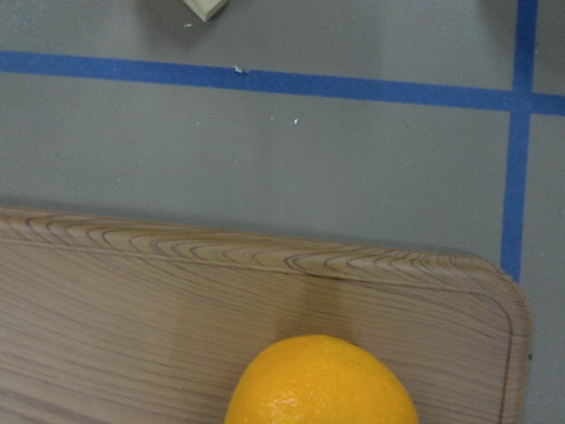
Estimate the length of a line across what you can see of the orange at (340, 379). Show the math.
Physical size ≈ 5.9 cm
Edges: (240, 379), (397, 379)
Size in pixels = 397 - 240 = 157 px
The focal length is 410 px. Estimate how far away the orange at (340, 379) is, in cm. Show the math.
Distance = focal length · physical size / size in pixels = 410 · 5.9 / 157 = 15.4 cm
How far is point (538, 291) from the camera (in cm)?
19.9
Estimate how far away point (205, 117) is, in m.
0.20
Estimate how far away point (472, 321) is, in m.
0.19
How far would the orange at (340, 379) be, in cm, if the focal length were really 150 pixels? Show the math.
Distance = focal length · physical size / size in pixels = 150 · 5.9 / 157 = 5.6 cm
